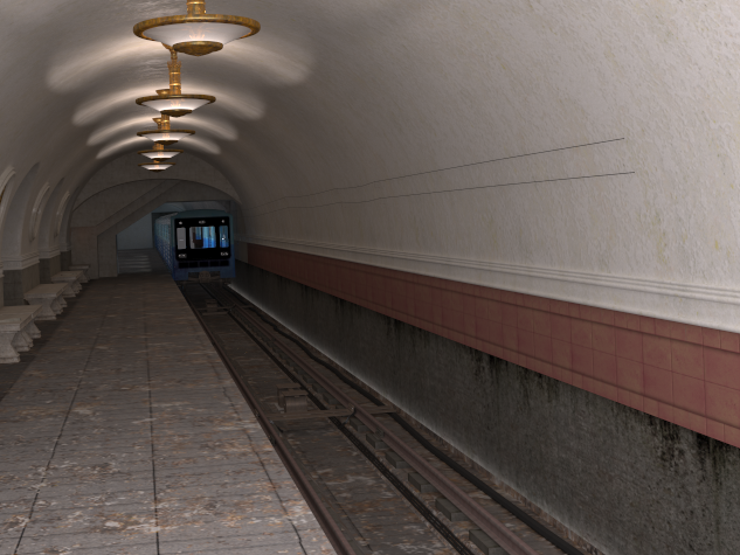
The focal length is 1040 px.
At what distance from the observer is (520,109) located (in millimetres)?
8323

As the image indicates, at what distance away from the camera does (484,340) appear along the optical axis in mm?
10623

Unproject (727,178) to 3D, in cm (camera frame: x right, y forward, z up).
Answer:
(202, 600, 57)

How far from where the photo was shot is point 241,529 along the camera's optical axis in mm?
5883

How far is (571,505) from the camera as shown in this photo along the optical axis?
29.5 ft

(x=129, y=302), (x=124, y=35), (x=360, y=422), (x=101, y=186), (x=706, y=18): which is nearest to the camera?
(x=706, y=18)

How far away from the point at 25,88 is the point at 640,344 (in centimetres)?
754

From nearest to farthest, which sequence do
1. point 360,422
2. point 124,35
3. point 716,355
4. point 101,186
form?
point 716,355
point 124,35
point 360,422
point 101,186

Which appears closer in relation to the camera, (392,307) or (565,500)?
(565,500)

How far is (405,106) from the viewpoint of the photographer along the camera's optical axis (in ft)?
36.0

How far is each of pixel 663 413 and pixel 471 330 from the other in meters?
4.00

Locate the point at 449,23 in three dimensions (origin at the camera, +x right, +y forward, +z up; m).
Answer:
(0.63, 8.25, 2.03)

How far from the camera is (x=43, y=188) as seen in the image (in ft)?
65.8

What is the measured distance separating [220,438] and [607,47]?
13.8ft

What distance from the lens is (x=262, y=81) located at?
14.8 metres

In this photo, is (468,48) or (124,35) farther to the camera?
(124,35)

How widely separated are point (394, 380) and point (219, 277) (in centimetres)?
2254

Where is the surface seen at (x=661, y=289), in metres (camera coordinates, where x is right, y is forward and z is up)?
(1.90, 6.97, -0.07)

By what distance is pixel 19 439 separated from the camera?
27.7ft

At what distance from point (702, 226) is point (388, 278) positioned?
27.2 feet

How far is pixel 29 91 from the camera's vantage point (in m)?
11.8

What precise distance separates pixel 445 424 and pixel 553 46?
6.33m

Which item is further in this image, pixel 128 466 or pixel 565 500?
pixel 565 500
